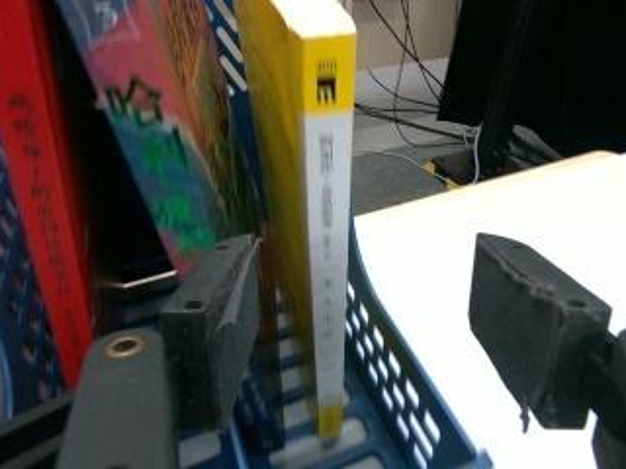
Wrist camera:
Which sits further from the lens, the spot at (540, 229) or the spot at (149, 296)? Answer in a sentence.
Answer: In this photo, of the spot at (149, 296) and the spot at (540, 229), the more distant one is the spot at (540, 229).
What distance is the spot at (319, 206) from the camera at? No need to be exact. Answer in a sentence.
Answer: Measured from the camera, the spot at (319, 206) is 13 cm away.
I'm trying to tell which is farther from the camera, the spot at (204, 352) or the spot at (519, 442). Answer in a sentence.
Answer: Of the spot at (204, 352) and the spot at (519, 442), the one farther from the camera is the spot at (519, 442).
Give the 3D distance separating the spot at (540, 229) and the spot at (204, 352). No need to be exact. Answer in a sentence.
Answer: The vector from the spot at (540, 229) to the spot at (204, 352) has a length of 39 cm.
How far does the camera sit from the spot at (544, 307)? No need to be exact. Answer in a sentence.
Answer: The distance from the camera to the spot at (544, 307) is 7 cm.
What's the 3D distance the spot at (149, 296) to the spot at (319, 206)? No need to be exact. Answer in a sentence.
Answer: The distance from the spot at (149, 296) to the spot at (319, 206) is 24 cm.
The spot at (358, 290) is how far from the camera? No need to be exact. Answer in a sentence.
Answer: In camera coordinates, the spot at (358, 290) has a depth of 23 cm.
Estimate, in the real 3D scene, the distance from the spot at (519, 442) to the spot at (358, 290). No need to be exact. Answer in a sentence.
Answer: The straight-line distance between the spot at (519, 442) and the spot at (358, 290) is 13 cm.
